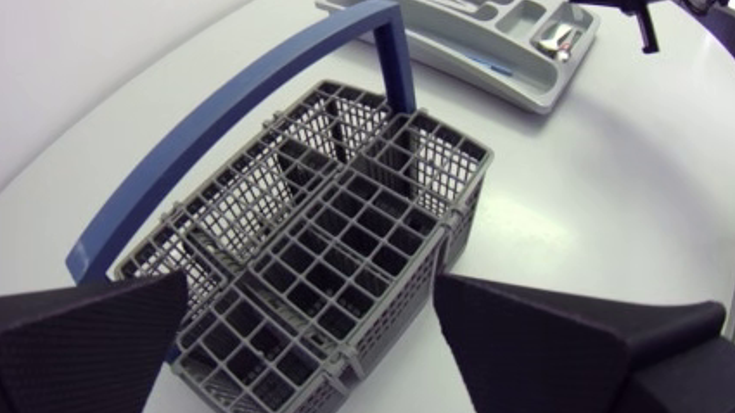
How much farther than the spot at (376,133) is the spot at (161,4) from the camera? Around 281 millimeters, I think.
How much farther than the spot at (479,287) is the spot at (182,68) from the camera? Around 467 millimeters, I think.
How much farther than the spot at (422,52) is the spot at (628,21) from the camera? Around 72 millimeters, I think.
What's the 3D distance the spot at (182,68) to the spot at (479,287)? I'd say 615 millimeters.
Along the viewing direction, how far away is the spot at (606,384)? It's roughly 46 millimeters from the lens.
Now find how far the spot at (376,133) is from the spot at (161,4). Straight line: 539 millimeters.
